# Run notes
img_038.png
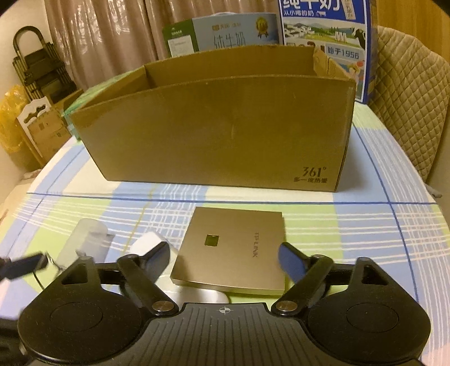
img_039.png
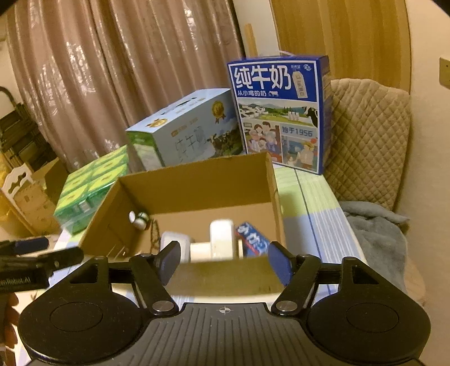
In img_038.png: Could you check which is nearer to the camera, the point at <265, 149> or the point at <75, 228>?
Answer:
the point at <265, 149>
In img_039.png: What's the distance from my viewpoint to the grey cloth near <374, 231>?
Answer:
559 millimeters
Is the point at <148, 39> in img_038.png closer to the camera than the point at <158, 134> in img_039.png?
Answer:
nope
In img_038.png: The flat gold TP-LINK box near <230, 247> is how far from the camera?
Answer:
171 millimeters
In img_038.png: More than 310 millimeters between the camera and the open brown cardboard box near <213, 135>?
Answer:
nope
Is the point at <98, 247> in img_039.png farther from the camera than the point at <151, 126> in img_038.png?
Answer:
yep
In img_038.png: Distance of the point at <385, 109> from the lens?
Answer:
425 millimeters
